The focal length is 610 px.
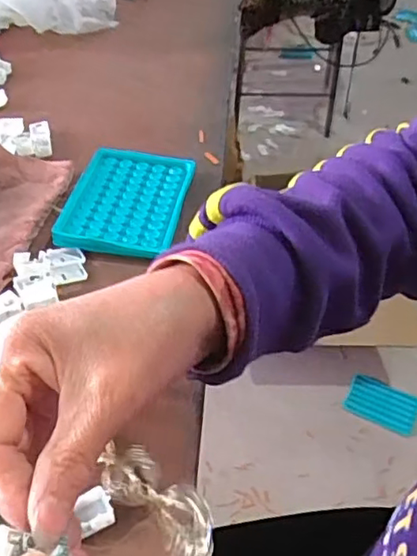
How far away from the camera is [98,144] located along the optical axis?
635mm

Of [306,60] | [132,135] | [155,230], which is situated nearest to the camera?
[155,230]

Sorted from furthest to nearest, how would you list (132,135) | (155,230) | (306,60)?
(306,60), (132,135), (155,230)

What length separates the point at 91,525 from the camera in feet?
1.056

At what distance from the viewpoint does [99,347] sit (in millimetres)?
223

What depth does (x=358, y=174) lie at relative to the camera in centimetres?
34.7

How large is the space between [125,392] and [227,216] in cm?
12.2

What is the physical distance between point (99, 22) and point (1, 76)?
186 millimetres

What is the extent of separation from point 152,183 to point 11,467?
37.1 centimetres

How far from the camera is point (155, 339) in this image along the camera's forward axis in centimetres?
23.1

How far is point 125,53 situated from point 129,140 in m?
0.191

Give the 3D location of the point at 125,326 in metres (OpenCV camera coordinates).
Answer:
(-0.032, 0.018, 0.227)

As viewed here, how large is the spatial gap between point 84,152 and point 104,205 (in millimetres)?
129

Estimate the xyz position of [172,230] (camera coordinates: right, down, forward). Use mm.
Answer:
(-32, -40, 508)

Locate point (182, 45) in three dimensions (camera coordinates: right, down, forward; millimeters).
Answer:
(-38, -315, 819)

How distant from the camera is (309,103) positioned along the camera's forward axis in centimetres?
210.3

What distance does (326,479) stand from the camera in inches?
45.98

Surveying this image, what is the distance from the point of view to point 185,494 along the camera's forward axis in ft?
0.812

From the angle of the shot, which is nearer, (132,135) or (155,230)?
(155,230)

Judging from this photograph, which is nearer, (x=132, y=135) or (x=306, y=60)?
(x=132, y=135)

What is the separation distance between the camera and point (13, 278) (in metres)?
0.452

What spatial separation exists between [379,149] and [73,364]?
231mm
